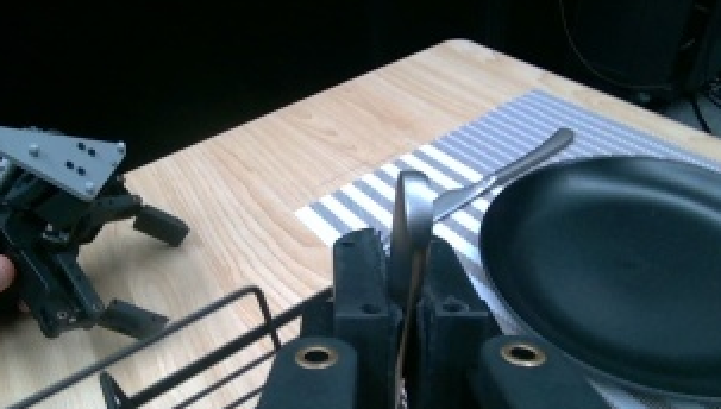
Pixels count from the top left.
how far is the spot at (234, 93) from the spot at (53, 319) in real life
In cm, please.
117.3
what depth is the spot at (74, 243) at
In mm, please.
341
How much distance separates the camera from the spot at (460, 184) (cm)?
44.5
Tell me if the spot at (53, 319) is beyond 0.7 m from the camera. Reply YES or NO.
NO
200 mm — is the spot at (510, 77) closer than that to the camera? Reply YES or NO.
NO
